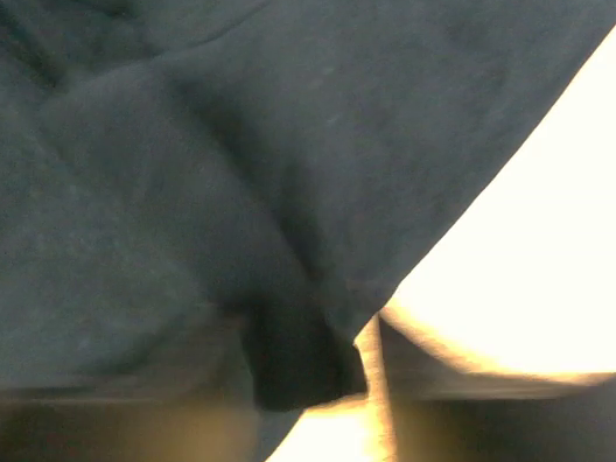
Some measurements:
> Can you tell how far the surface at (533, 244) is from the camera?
approximately 18.7 cm
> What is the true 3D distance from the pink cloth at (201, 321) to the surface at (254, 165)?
I don't see the pink cloth anywhere in the frame.
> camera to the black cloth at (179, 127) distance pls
approximately 14.6 cm
